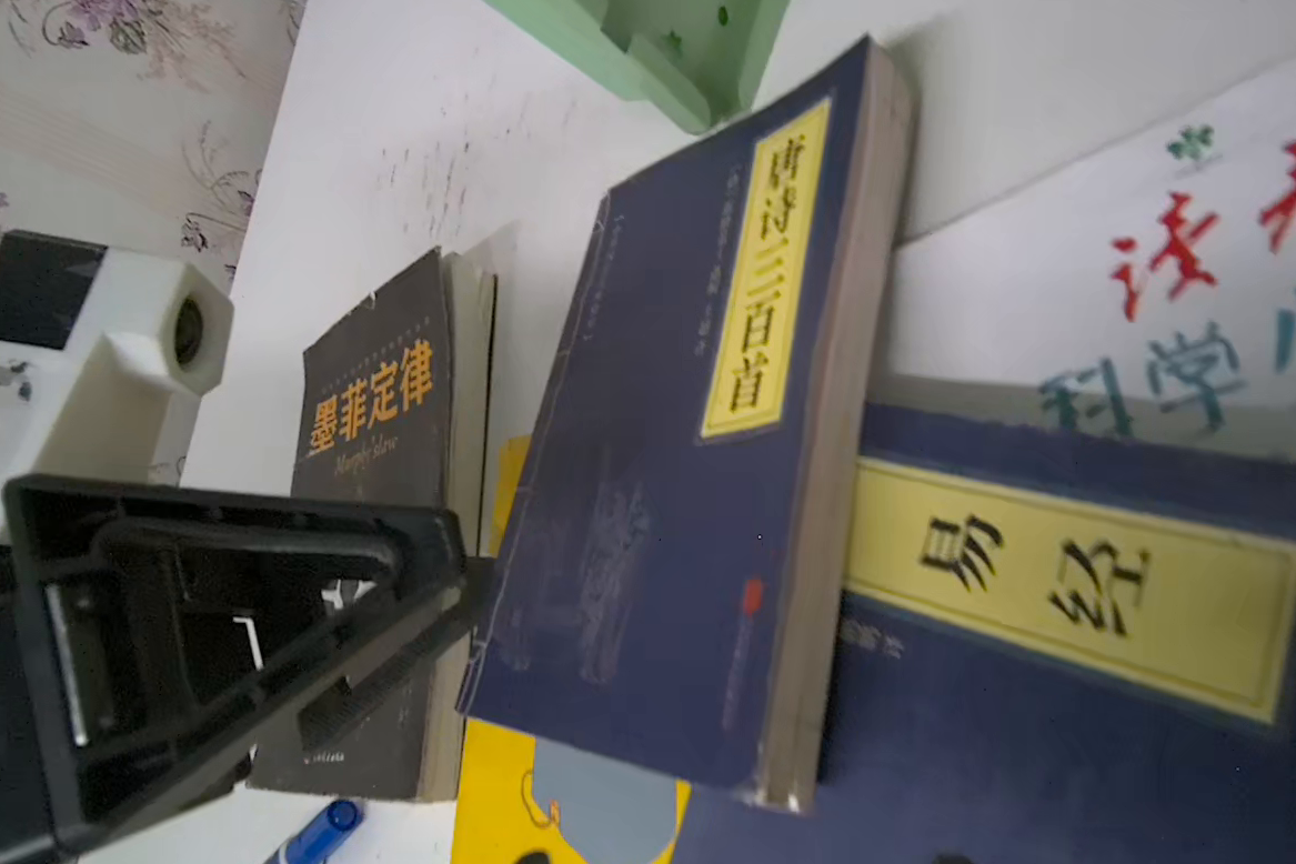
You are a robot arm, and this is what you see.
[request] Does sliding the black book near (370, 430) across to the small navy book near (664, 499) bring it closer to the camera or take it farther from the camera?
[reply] closer
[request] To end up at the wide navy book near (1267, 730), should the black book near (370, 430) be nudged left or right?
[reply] right
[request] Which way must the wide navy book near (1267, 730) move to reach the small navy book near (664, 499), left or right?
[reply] left
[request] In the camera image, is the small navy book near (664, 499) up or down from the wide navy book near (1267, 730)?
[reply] up
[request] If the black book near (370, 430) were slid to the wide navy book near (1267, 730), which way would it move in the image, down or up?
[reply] down
